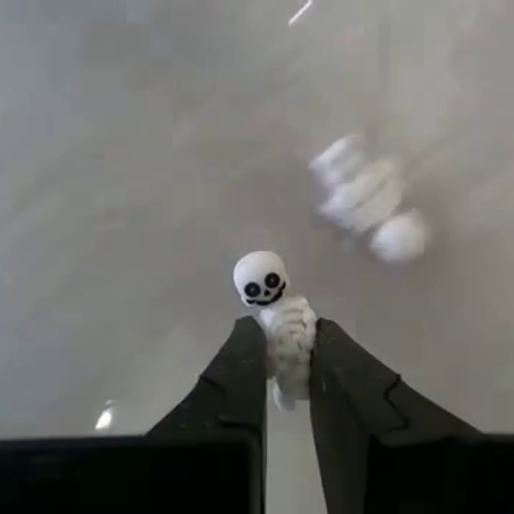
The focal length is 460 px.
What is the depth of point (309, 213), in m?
0.12
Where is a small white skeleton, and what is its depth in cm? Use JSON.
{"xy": [287, 319], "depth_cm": 10.2}
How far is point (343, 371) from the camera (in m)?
0.08
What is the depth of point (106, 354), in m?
0.13
